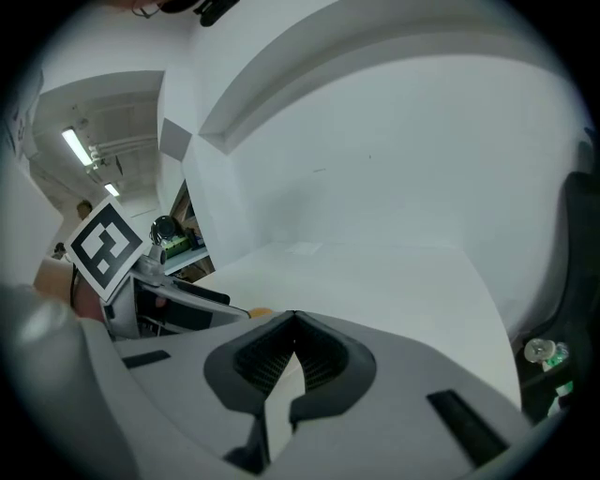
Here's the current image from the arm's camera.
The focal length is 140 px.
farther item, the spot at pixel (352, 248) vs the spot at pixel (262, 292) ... the spot at pixel (352, 248)
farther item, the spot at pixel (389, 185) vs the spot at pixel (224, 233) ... the spot at pixel (224, 233)
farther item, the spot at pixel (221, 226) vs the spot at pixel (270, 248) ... the spot at pixel (221, 226)
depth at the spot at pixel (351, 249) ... 46.3 centimetres
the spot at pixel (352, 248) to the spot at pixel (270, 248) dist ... 37.1 centimetres
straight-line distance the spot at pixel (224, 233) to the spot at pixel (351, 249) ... 70.0 centimetres
